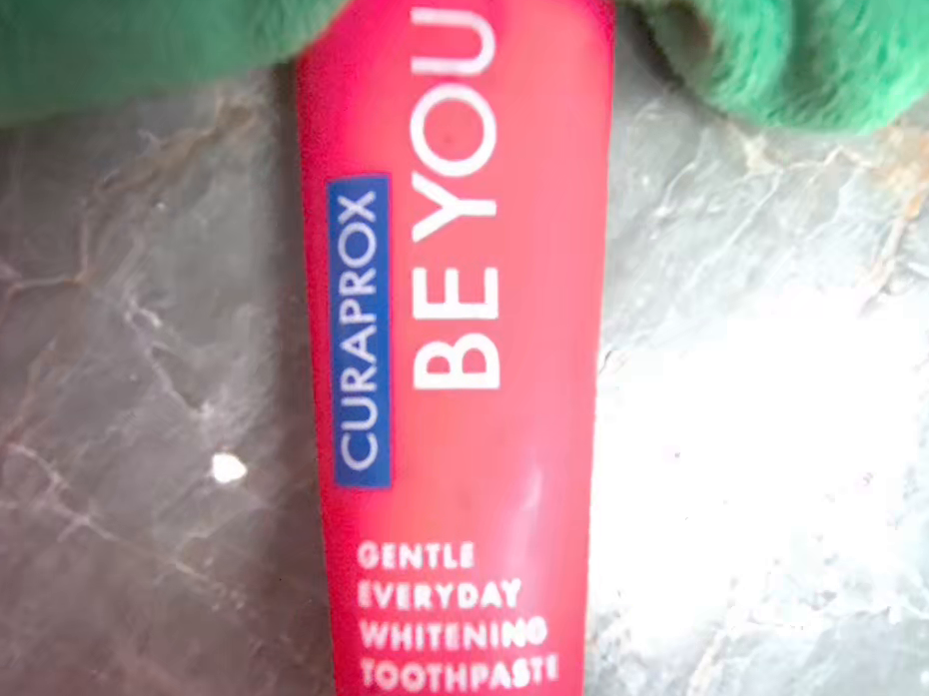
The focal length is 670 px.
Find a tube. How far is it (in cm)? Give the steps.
Pixel: (451, 398)
Edge pixels: (316, 417), (594, 428)
Size in the image = √((594 − 316)² + (428 − 417)²) = 278 px
Physical size ≈ 3.2 cm
Distance = focal length × physical size ÷ size in the image = 670 × 3.2 ÷ 278 = 7.7 cm
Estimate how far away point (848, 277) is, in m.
0.097
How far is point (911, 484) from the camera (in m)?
0.101
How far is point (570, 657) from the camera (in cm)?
7.6
